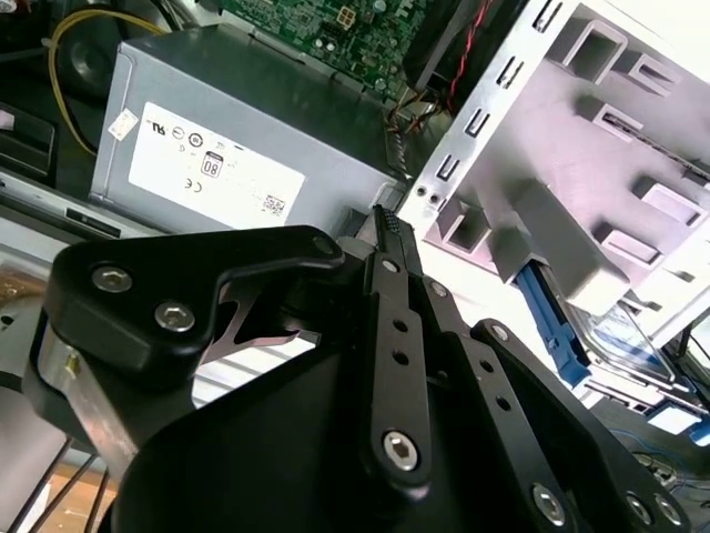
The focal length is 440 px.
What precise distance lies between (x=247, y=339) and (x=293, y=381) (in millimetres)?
28

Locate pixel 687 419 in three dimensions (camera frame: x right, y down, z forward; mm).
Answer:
(218, 102, 284)

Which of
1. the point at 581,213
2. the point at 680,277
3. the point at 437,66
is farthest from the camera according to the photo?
the point at 680,277

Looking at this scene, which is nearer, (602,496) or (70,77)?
(602,496)

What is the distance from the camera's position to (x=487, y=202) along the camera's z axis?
37.5 cm

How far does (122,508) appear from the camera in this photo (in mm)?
50

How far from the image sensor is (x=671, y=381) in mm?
293

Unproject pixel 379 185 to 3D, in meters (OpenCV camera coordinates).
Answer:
(0.013, -0.037, 0.209)

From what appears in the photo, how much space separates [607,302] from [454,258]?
6.62 inches

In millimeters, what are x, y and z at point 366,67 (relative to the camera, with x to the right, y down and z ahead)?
(9, -140, 312)

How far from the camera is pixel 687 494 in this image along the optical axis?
189.6 centimetres

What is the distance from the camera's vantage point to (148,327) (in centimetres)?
6.9

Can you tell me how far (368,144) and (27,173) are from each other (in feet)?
0.553

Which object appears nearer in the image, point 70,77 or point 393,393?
point 393,393

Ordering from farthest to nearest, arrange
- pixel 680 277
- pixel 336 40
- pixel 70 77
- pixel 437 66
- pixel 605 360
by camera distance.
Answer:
pixel 680 277 > pixel 70 77 > pixel 336 40 > pixel 605 360 > pixel 437 66

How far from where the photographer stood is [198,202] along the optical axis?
21.8 centimetres

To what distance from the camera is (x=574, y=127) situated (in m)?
0.337

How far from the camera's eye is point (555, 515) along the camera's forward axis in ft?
0.204

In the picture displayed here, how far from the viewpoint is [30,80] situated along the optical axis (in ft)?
1.021

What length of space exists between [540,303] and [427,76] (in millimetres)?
211

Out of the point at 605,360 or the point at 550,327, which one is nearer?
the point at 605,360

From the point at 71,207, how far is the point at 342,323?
174mm

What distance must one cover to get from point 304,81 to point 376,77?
62 mm
